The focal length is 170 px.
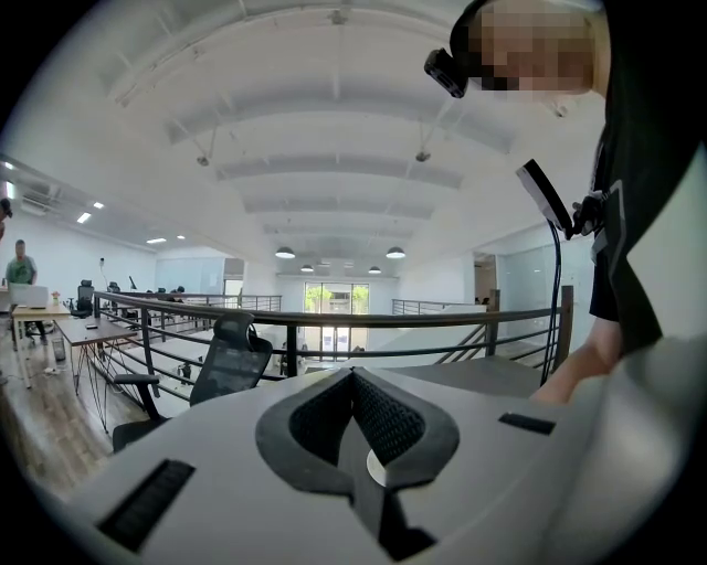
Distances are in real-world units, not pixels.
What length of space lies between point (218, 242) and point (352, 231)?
420.3 cm

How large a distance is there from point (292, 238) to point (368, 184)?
12.648 feet

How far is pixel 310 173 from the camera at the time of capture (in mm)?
3326

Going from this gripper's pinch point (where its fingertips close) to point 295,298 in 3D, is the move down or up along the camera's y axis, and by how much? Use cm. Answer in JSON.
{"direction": "down", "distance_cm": 58.5}

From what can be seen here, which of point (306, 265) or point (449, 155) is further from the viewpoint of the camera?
point (306, 265)

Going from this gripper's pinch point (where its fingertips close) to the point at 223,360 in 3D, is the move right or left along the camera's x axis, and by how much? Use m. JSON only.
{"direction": "left", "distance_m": 0.655}

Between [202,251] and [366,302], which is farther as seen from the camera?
[366,302]

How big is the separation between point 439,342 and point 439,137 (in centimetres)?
355.2

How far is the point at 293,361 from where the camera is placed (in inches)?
35.13

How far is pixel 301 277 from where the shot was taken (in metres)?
7.280

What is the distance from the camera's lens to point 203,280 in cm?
475.6

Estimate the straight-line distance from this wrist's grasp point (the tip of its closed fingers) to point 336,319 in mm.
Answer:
820

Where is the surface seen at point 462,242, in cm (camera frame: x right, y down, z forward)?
(255.7, -99.9, 349.2)

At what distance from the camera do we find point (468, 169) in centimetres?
271.4

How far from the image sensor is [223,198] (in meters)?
3.395

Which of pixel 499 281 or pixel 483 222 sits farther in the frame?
pixel 499 281

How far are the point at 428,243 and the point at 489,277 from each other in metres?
2.679

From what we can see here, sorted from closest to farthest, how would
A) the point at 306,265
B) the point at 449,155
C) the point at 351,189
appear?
1. the point at 449,155
2. the point at 351,189
3. the point at 306,265

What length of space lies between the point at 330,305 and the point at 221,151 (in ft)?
21.246

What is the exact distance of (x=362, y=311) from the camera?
7587mm

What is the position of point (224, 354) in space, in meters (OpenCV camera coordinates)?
(-0.652, 0.357, 0.681)

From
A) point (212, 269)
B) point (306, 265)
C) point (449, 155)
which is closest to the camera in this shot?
point (449, 155)

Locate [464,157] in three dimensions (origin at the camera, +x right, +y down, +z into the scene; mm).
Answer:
(2133, -2467, 2415)

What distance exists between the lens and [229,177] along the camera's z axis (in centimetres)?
291.6

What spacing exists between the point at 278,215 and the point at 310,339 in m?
6.285

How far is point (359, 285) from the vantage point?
299.63 inches

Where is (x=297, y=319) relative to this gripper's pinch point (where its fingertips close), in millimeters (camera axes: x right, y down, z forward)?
(-320, 142, 774)
